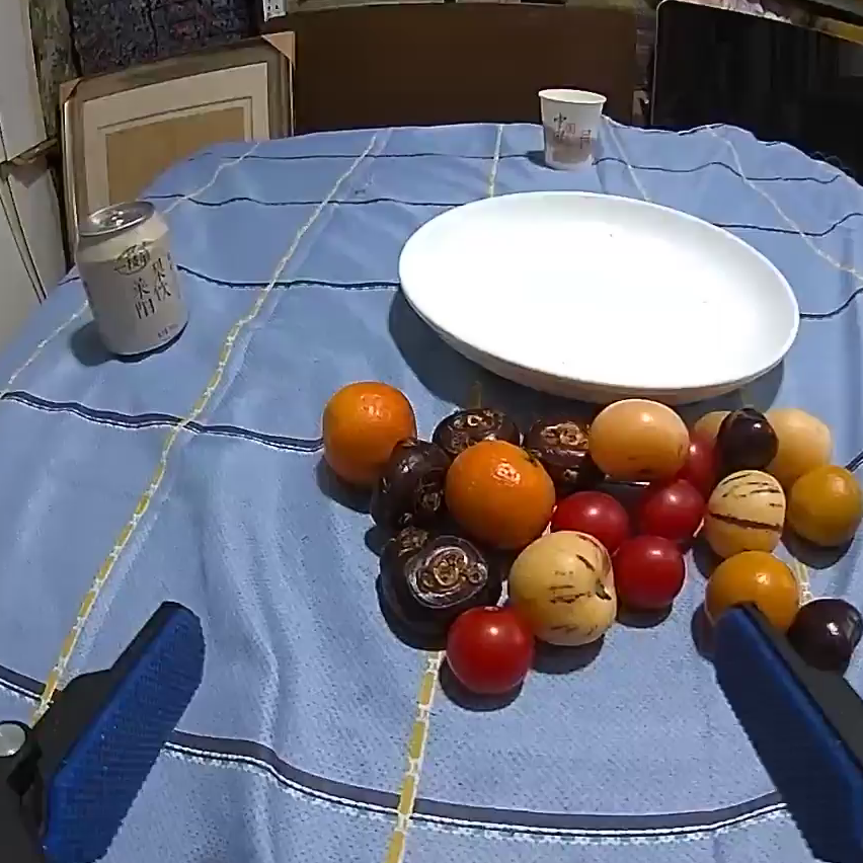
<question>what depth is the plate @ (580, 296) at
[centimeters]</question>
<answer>About 40.5 cm.</answer>
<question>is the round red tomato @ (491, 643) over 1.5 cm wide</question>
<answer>Yes.</answer>
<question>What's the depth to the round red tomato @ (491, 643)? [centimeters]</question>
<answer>Close to 19.8 cm.</answer>
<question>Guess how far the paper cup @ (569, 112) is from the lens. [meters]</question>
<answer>It's about 0.584 m away.</answer>
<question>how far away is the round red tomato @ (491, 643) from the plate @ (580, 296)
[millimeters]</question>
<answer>approx 273 mm</answer>
